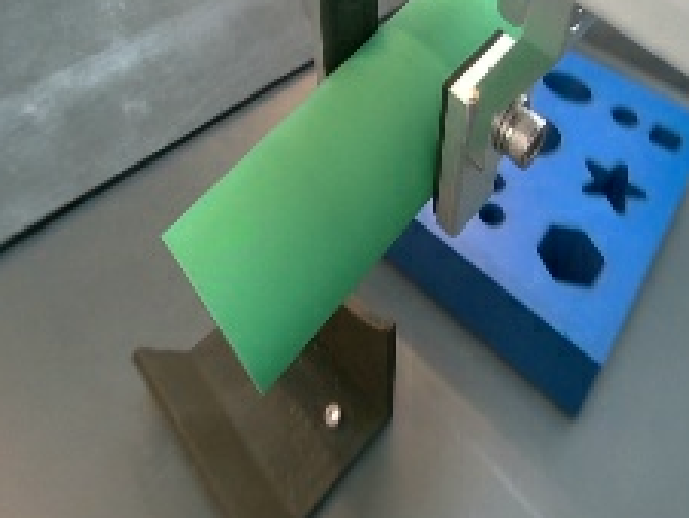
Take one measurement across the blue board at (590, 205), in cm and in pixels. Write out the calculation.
Actual size ≈ 23.4 cm
Endpoints: (479, 334), (677, 105)
Size in pixels = √((677 − 479)² + (334 − 105)²) = 303 px
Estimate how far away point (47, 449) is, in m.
0.292
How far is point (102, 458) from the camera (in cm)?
28.9
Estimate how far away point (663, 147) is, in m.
0.389
